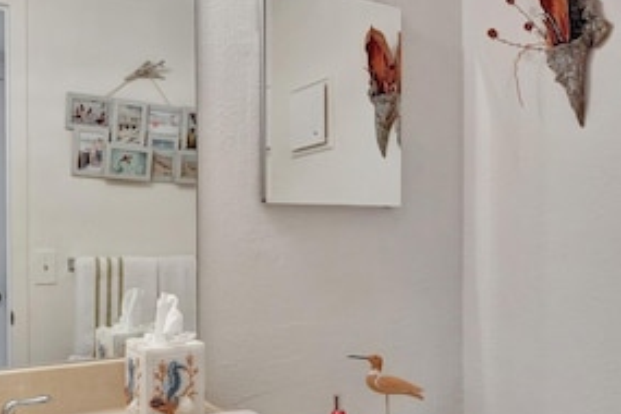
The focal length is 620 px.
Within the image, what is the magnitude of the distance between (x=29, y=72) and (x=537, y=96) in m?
1.17

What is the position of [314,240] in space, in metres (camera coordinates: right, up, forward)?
(0.01, -0.09, 1.50)

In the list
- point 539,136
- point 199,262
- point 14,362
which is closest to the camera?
point 14,362

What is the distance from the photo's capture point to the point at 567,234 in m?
1.50

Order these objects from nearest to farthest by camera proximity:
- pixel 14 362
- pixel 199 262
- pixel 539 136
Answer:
1. pixel 14 362
2. pixel 199 262
3. pixel 539 136

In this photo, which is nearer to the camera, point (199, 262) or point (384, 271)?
point (199, 262)

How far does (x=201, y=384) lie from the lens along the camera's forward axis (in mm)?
1146

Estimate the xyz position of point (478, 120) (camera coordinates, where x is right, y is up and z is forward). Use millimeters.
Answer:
(449, 226, 1729)

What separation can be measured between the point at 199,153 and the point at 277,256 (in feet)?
0.98

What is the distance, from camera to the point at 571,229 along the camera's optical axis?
58.8 inches

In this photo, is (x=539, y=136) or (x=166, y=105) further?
(x=539, y=136)

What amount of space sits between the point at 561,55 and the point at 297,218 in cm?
71

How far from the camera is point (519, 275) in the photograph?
1.60m

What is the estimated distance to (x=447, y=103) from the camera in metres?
1.75

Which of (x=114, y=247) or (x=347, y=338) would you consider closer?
(x=114, y=247)

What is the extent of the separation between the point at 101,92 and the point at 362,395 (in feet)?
3.12

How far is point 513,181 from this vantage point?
1.63 m

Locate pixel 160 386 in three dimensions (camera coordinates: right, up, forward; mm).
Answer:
(-280, -335, 1105)

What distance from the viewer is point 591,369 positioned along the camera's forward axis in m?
1.44

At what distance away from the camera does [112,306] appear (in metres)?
1.23

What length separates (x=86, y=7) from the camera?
124 cm

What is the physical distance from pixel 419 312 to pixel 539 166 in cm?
48

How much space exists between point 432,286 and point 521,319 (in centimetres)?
24
